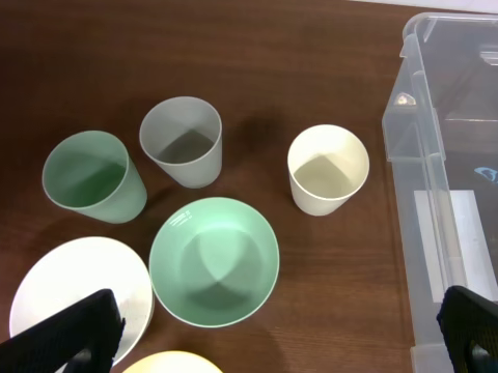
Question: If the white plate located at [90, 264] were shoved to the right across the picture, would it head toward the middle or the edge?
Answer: the middle

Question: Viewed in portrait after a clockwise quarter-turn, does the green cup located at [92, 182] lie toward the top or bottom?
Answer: top

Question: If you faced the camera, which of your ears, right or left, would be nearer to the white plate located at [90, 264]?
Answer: right

